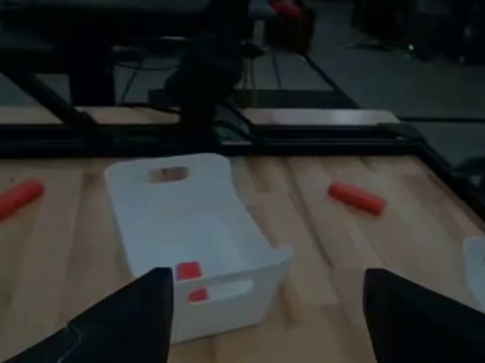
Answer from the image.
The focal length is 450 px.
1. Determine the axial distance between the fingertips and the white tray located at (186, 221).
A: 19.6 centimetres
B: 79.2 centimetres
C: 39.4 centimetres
C
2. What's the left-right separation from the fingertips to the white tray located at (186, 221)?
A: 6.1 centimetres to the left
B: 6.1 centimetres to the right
A
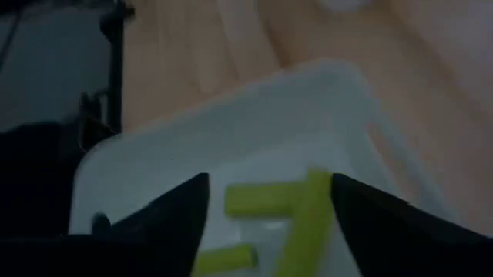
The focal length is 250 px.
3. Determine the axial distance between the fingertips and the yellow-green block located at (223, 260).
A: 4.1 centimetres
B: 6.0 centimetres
A
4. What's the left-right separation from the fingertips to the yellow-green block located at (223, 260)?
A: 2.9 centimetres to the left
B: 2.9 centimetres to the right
A
